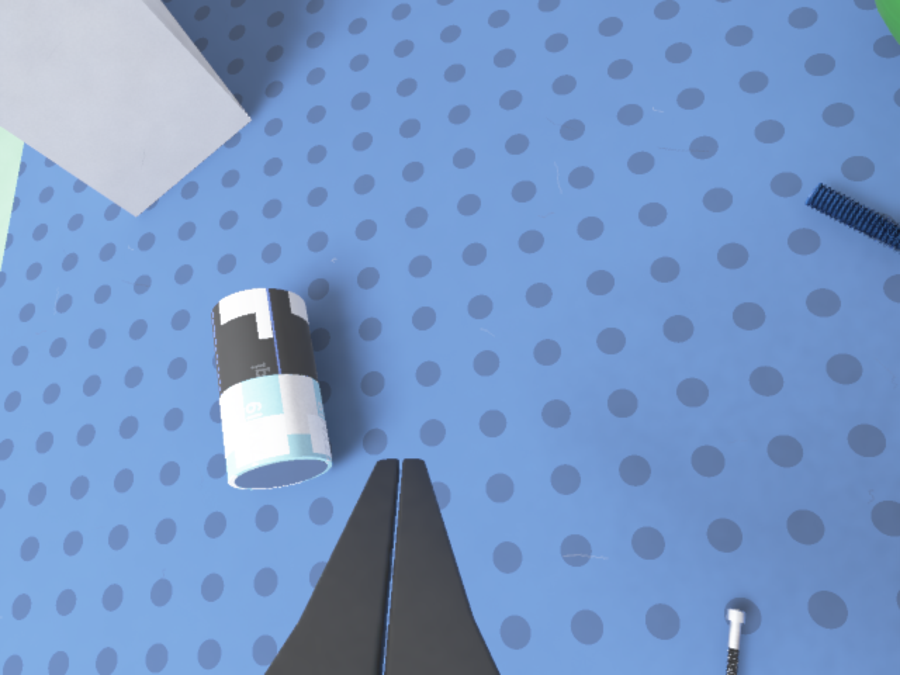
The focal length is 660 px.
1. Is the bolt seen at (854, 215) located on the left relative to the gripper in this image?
no
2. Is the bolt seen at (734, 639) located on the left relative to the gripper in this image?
no
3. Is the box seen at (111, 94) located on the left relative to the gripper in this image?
yes
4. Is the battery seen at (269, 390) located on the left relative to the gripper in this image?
yes
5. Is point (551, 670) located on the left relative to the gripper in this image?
no
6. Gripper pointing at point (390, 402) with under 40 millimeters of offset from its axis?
yes
